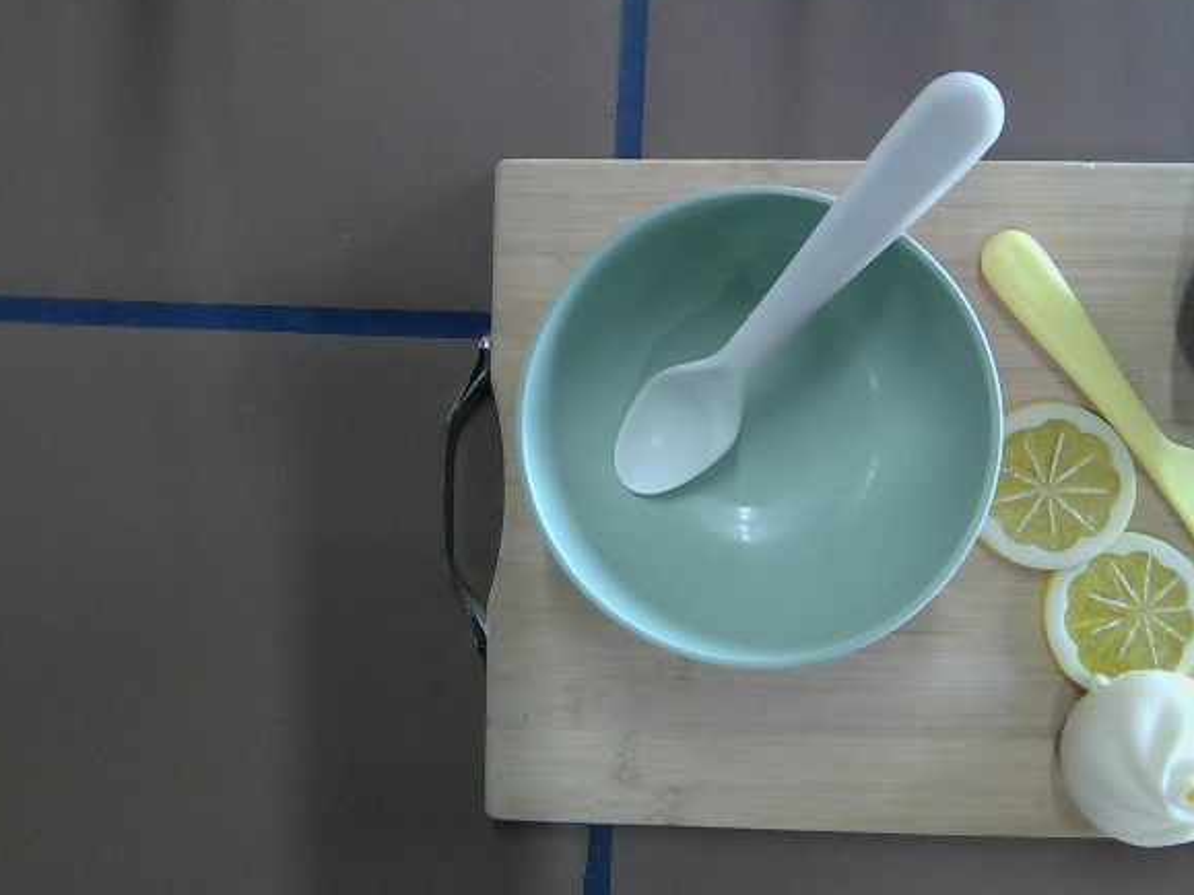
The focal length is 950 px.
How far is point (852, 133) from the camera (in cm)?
35.0
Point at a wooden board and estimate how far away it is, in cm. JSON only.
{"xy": [926, 731], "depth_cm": 34.0}
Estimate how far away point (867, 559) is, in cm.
28.8
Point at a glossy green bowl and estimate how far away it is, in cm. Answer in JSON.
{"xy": [844, 508], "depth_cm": 30.5}
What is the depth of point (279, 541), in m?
0.36
